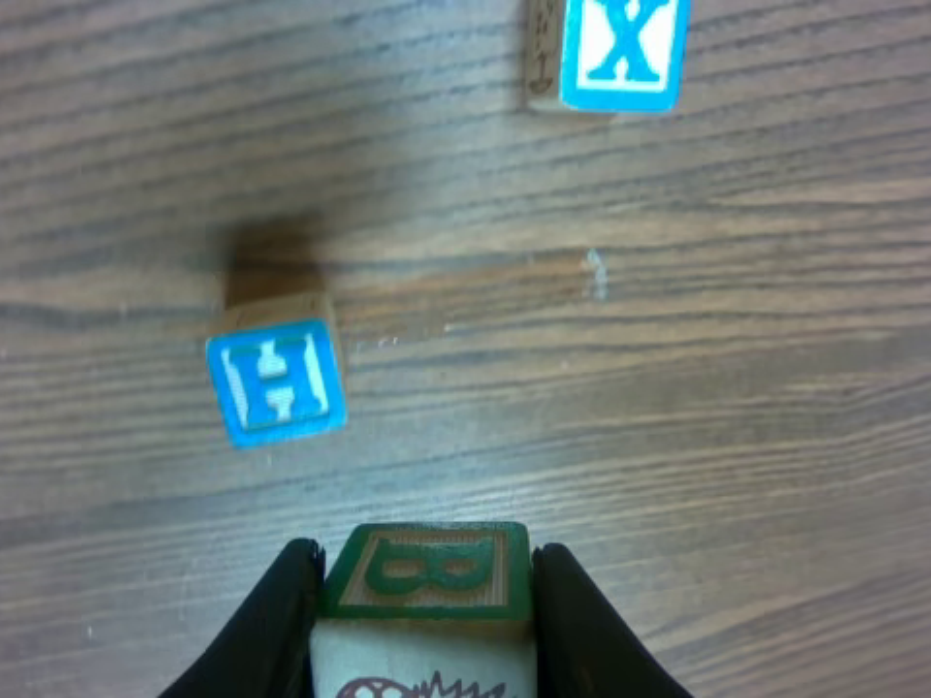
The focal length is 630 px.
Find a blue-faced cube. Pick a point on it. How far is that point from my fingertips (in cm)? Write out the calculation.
Where the fingertips would meet: at (446, 578), depth ≈ 9.5 cm
Blue-faced cube: at (606, 45), depth ≈ 14.3 cm
Forward = object depth - fingertip depth = 14.3 - 9.5 = 4.8 cm
Right of the fingertips ≈ 3.6 cm
Down from the fingertips ≈ -10.4 cm
Distance = √(forward² + right² + down²) = √(4.8² + 3.6² + (-10.4)²) = 12.0 cm
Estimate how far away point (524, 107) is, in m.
0.174
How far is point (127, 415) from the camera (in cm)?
18.3
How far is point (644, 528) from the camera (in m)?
0.229
